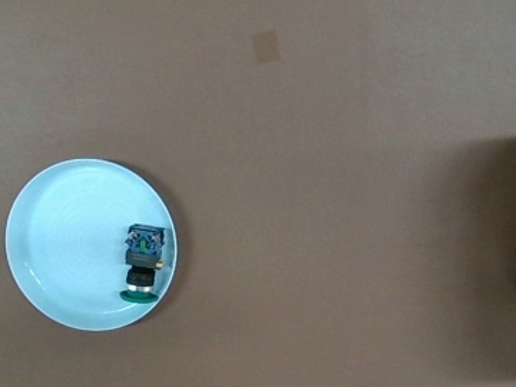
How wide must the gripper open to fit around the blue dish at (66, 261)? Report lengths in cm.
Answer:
18.6 cm
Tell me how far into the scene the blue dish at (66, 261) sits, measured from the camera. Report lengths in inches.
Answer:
23.6 in
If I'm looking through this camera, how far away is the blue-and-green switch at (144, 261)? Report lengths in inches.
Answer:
22.4 in
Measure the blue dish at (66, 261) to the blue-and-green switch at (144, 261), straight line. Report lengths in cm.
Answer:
9.5 cm
